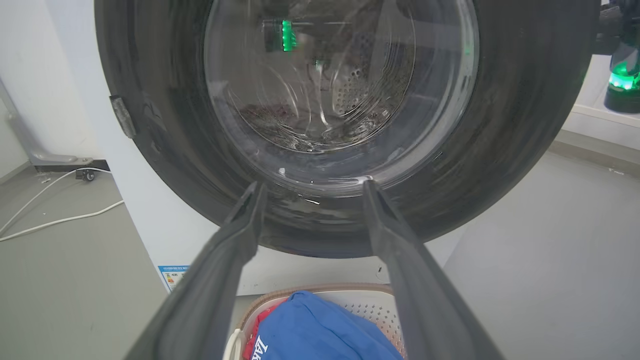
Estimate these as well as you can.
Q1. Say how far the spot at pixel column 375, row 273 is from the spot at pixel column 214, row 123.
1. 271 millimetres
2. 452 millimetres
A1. 2

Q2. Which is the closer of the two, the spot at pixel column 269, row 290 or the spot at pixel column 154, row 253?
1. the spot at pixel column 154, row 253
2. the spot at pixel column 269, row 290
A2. 1

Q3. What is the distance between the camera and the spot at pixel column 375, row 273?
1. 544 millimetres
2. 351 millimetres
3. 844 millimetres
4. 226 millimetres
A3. 1

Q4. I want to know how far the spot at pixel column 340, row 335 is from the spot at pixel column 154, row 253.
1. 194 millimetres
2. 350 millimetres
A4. 2

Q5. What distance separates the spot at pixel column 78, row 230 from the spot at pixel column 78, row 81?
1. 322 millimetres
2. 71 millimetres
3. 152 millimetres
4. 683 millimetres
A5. 4

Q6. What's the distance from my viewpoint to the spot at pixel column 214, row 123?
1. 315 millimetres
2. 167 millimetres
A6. 1

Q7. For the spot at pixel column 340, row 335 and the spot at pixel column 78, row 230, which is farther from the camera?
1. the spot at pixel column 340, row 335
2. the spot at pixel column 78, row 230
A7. 2

